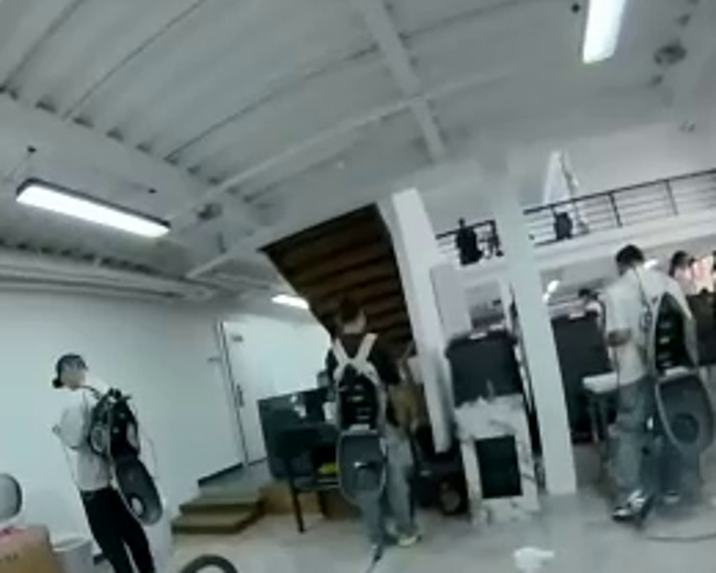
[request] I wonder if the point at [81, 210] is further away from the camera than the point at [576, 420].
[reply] No.
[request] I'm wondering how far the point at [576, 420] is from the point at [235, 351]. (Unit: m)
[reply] 4.0 metres
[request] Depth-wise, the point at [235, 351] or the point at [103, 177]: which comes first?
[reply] The closer one is the point at [103, 177].
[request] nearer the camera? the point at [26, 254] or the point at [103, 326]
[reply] The point at [26, 254].
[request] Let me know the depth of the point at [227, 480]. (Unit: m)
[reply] About 4.4 metres from the camera.
